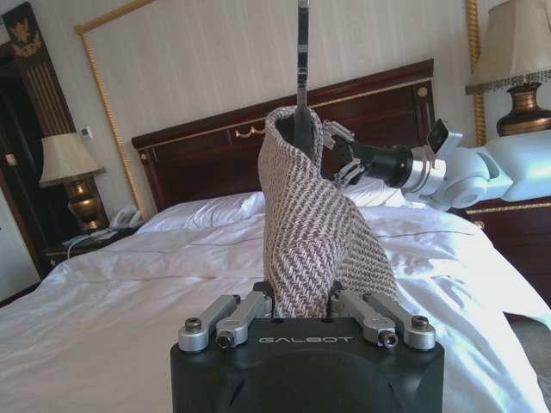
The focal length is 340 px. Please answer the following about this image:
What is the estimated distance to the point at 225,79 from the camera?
2.11 meters

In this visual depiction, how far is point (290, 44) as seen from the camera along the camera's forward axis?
6.317 feet

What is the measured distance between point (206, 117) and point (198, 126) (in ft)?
0.29

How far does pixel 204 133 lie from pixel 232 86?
0.35 metres

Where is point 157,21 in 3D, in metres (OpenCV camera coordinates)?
(-0.758, -1.207, 2.135)

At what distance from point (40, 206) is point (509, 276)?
3.81 metres

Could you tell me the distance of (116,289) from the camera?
1.28 metres

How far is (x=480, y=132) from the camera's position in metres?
1.74

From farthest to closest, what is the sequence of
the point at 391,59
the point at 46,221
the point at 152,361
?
the point at 46,221, the point at 391,59, the point at 152,361

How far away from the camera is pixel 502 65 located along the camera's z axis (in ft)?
4.40

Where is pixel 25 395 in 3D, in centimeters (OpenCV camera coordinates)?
(-56.7, 41.5, 75.8)

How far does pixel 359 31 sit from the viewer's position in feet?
5.88

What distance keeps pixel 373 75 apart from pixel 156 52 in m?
1.40

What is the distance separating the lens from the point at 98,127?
254.6 cm

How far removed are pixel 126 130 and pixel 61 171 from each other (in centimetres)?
52.2

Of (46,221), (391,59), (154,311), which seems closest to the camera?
(154,311)

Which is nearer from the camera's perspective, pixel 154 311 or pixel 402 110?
pixel 154 311

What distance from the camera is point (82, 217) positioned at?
2.49 meters

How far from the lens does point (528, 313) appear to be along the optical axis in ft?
2.72

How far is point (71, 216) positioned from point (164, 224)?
6.608 feet

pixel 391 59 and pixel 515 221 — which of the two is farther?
pixel 391 59

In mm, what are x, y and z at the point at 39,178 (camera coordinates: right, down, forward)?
(-2332, -319, 3291)
